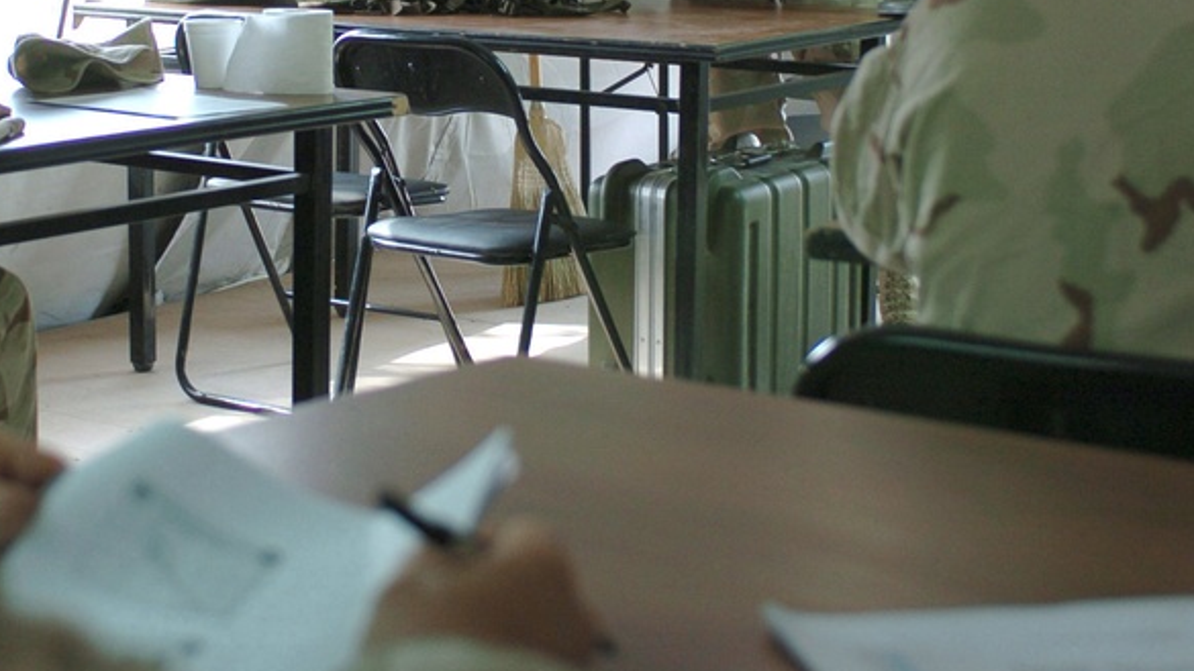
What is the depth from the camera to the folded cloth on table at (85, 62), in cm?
325.6
